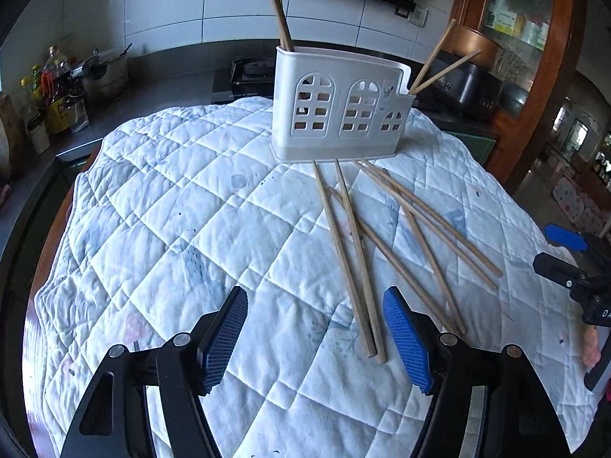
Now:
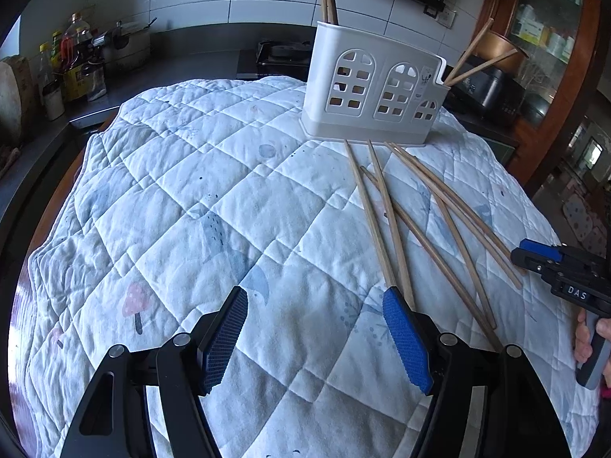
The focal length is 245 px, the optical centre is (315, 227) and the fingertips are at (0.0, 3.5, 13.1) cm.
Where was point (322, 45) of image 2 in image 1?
[282, 72]
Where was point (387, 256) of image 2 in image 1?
[351, 274]
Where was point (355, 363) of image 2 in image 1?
[323, 374]
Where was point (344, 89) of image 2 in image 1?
[307, 112]
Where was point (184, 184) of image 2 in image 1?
[166, 221]
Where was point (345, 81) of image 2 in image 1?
[307, 105]
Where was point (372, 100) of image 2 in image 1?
[336, 120]
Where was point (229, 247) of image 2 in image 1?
[208, 278]
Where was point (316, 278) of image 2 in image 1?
[284, 301]
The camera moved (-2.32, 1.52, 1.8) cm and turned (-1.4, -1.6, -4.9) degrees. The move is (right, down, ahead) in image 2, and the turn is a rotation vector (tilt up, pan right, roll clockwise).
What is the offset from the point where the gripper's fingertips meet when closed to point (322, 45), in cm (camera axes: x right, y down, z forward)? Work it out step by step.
Match in image 1: (282, 72)
Lens distortion: too large to triangulate
Estimated depth ≈ 20.6 cm
Right of the camera ≈ 0.8 cm
Down from the camera ≈ -19.3 cm
Offset = (right, down, depth) − fingertips = (0.8, -19.3, 20.6) − (0.0, 3.5, 13.1) = (0.8, -22.8, 7.5) cm
Between the fingers? no
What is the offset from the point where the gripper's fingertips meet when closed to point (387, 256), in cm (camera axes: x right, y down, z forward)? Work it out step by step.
Match in image 1: (351, 274)
Lens distortion: small
Without the rotation = (351, 274) rotated by (1.4, 1.6, 4.9) degrees = (354, 271)
Shift in x = 354 − 387 = -33 px
Pixels from centre = 354 − 315 = 39 px
Depth = (focal length × move right − pixels from centre × move ahead) / shift = (245 × (-2.32) − 39 × 1.8) / (-33) = (-568.4 − 70.2) / (-33) = -638.6 / (-33) = 19.4 cm
Right of the camera = (x − centre x) × depth / focal length = (387 − 315) × 19.4 / 245 = 5.7 cm
Down from the camera = (y − centre y) × depth / focal length = (256 − 227) × 19.4 / 245 = 2.3 cm
Offset = (right, down, depth) − fingertips = (5.7, 2.3, 19.4) − (0.0, 3.5, 13.1) = (5.7, -1.2, 6.3) cm
Between the fingers? no
